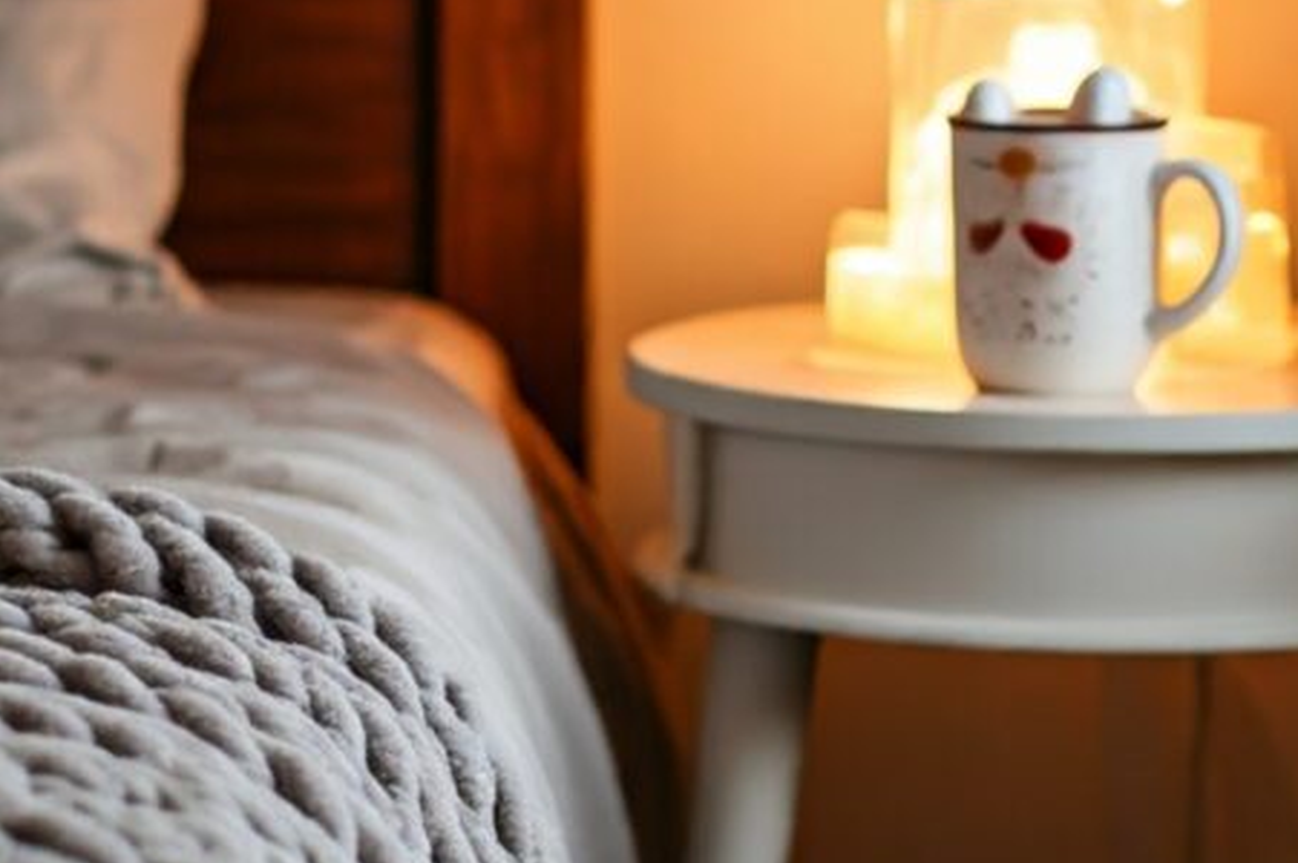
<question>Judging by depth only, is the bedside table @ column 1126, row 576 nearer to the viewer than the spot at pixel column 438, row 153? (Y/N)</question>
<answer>Y</answer>
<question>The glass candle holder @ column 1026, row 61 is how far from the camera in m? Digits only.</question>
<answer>2.20</answer>
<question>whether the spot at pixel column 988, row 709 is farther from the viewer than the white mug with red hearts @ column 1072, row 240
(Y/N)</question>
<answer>Y</answer>
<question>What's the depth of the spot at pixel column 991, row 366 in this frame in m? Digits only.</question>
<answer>2.09</answer>
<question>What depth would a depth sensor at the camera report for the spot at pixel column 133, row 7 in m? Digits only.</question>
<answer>2.27</answer>
